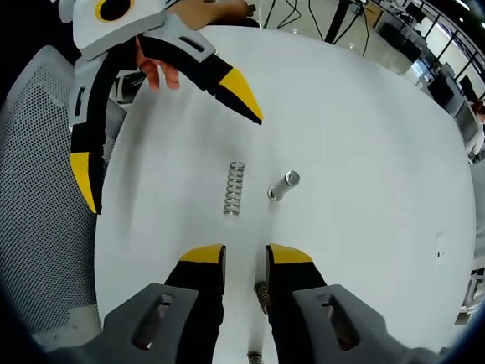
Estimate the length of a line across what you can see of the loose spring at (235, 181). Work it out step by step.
True size ≈ 5.7 cm
Edges: (230, 215), (238, 162)
Apparent size = sqrt((238 - 230)^2 + (215 - 162)^2) = 54 px
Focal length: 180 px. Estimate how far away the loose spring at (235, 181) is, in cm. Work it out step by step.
Depth = focal length * true size / apparent size = 180 * 5.7 / 54 = 19.0 cm
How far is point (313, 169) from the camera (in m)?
0.193
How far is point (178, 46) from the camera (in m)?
0.104
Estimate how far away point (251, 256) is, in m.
0.157
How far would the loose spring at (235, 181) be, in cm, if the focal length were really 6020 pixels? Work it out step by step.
Depth = focal length * true size / apparent size = 6020 * 5.7 / 54 = 635.4 cm
